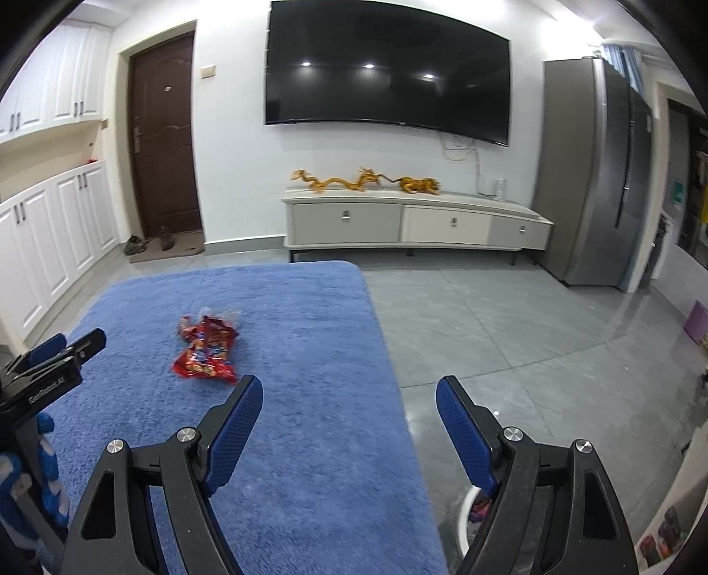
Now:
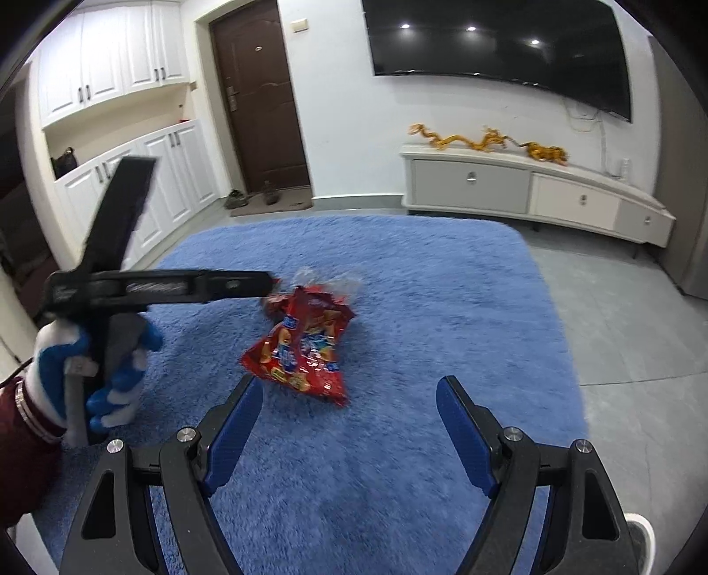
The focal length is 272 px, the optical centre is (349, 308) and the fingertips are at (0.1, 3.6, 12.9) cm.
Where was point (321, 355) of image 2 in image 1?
[220, 357]
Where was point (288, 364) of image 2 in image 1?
[203, 360]
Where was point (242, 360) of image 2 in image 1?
[172, 368]
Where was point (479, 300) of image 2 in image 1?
[318, 317]
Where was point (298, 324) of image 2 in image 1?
[206, 337]
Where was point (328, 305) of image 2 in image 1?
[222, 328]
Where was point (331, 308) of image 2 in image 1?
[223, 330]
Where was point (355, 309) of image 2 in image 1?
[238, 331]
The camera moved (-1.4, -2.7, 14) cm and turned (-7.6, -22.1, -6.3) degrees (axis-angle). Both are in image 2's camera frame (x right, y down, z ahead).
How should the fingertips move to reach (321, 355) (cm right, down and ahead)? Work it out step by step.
In image 1: (220, 357)
Lens distortion: small
With the camera's turn undone = (220, 357) rotated by (7.6, 22.1, 6.3) degrees = (332, 310)
Parallax in y = 310 - 355 = -45 px
Pixels from centre = 310 - 308 = 2 px
Depth = (focal length * move down - pixels from centre * move ahead) / parallax = (272 * (-2.7) - 2 * 14) / (-45) = (-734.4 - 28) / (-45) = -762.4 / (-45) = 16.9 cm
Right of the camera = (x - centre x) * depth / focal length = (321 - 349) * 16.9 / 272 = -1.7 cm
Down from the camera = (y - centre y) * depth / focal length = (355 - 308) * 16.9 / 272 = 2.9 cm
From the fingertips = (right, down, depth) - fingertips = (-1.7, 2.9, 16.9) - (0.1, 3.6, 12.9) = (-1.8, -0.7, 4.0) cm
Between the fingers? no
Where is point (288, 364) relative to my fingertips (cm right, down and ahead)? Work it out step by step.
In image 1: (203, 360)
Lens distortion: too large to triangulate
Depth: about 16.4 cm
Right of the camera: about -3.8 cm
Down from the camera: about 3.5 cm
From the fingertips = (right, down, depth) - fingertips = (-3.8, 3.5, 16.4) - (0.1, 3.6, 12.9) = (-3.9, -0.1, 3.5) cm
Between the fingers? no
